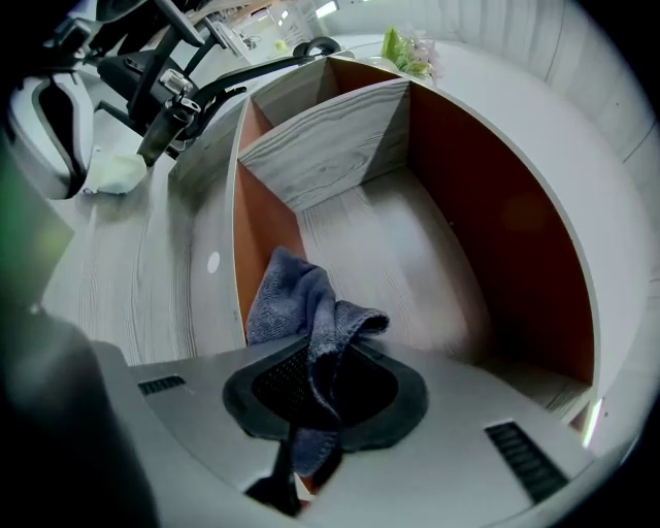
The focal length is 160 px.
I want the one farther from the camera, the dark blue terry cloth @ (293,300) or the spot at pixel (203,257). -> spot at pixel (203,257)
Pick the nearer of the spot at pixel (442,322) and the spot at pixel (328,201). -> spot at pixel (442,322)
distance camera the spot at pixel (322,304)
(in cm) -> 11.1
